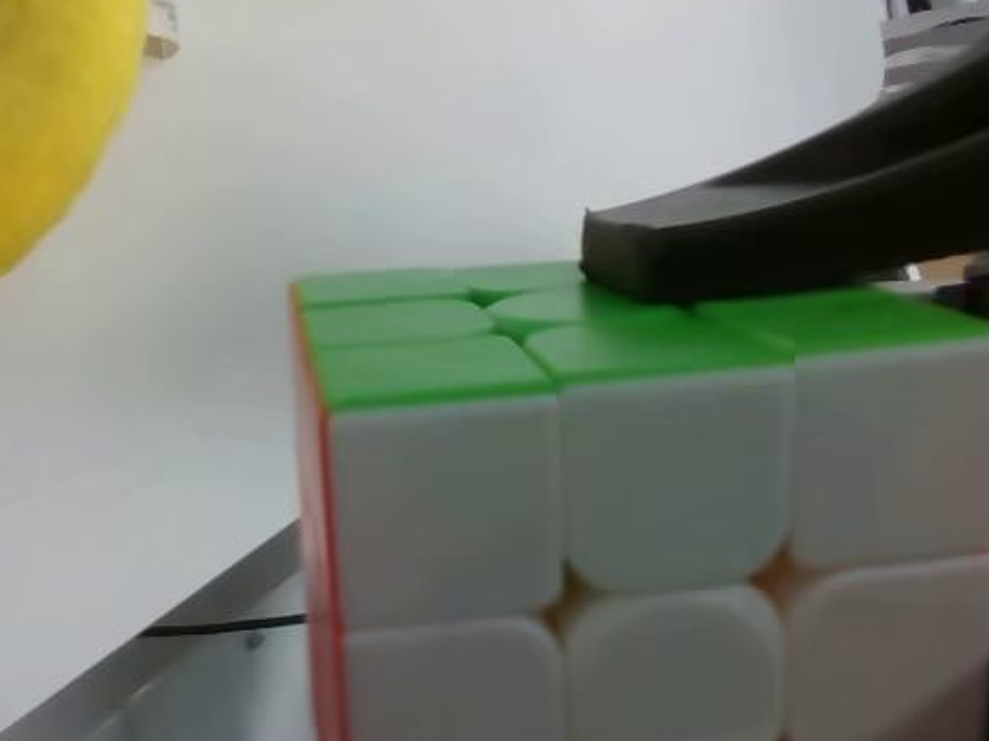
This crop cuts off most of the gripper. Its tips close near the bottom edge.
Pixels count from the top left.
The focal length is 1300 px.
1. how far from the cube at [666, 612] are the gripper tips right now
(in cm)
Distance is 2.5 cm.
